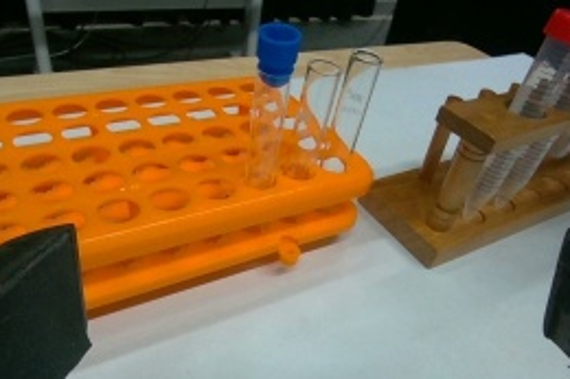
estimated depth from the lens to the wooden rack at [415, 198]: 297 mm.
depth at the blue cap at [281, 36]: 182 mm.
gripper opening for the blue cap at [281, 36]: 15 mm.
